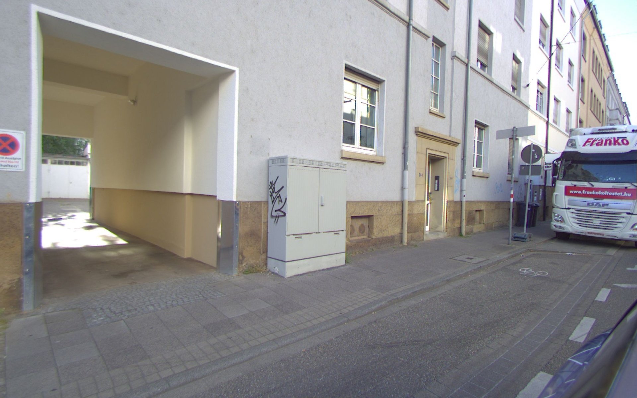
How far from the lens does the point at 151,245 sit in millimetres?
7279

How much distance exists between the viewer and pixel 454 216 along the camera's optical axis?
33.9 ft

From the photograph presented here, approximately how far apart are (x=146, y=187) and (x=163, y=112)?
6.30 ft

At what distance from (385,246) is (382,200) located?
1.06 m

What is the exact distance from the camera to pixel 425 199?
905 centimetres

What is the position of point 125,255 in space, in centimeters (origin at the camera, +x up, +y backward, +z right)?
(-110, -628, -359)

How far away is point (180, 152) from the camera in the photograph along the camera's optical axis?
248 inches

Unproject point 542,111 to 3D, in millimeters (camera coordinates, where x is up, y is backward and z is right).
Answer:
(4139, -16913, 11715)

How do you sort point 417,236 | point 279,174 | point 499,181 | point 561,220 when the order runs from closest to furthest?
point 279,174
point 417,236
point 561,220
point 499,181

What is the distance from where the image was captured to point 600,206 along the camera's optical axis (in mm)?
10039

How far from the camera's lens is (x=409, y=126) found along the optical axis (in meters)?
8.29

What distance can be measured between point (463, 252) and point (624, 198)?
20.0ft

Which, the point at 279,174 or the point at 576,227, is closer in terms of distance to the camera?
the point at 279,174

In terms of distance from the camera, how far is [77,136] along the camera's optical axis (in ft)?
40.8

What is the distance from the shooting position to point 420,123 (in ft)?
28.9

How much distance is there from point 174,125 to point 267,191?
2.58m

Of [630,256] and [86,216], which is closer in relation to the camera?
[630,256]

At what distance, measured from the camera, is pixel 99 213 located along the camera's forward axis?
39.2 feet

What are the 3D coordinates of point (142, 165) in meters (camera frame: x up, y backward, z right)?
(0.69, -8.07, -4.20)

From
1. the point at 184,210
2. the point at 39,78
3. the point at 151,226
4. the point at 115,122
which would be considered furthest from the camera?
the point at 115,122

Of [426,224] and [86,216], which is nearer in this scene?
[426,224]

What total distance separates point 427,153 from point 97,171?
37.4 ft

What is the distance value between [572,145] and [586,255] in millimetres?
4253
